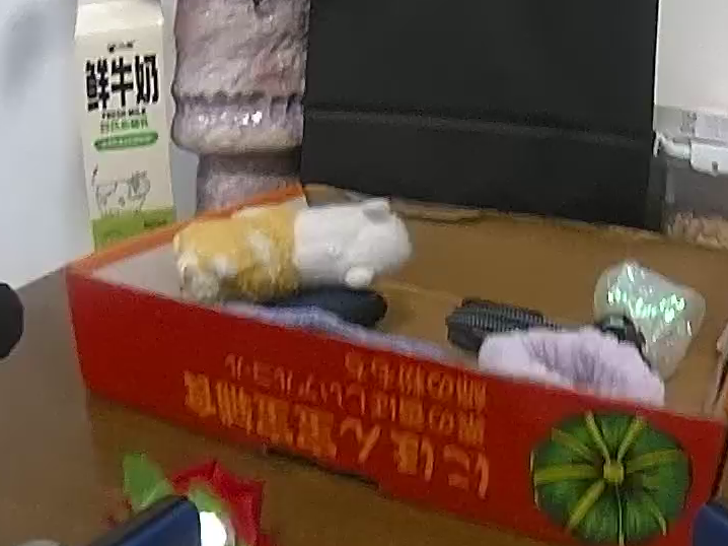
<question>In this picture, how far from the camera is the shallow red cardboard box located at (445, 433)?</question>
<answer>Maybe 0.286 metres.</answer>
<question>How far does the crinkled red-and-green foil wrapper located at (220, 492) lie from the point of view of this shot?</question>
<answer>Around 0.244 metres.</answer>
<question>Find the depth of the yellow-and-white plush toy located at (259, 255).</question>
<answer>0.402 metres from the camera.</answer>
